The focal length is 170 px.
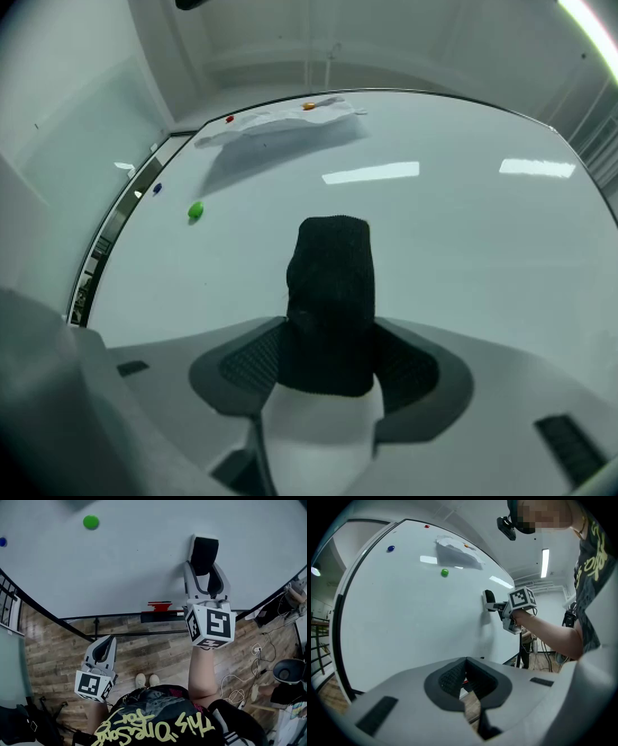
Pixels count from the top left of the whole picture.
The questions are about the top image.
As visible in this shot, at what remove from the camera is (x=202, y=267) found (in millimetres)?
183

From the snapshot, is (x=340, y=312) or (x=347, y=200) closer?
(x=340, y=312)

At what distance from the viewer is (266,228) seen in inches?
7.11

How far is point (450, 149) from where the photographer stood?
0.534 feet

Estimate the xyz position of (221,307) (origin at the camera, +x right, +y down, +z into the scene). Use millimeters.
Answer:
(-85, 57, 153)

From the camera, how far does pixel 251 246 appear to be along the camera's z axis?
175mm

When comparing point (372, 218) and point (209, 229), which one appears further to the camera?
point (209, 229)

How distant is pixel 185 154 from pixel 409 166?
1.850ft

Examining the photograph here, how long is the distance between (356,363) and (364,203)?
0.138m

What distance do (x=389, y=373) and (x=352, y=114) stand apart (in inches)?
12.11

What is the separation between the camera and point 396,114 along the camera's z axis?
23.2 centimetres

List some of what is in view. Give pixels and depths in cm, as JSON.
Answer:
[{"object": "black eraser", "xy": [330, 278], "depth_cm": 10.1}]

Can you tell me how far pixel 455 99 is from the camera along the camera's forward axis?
0.230m

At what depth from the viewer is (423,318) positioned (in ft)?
0.331

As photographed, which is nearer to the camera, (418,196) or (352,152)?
(418,196)

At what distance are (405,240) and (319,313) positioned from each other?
0.094 metres

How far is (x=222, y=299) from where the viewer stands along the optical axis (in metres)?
0.156

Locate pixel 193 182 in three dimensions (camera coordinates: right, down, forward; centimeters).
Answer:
(-23.7, -12.8, 29.5)
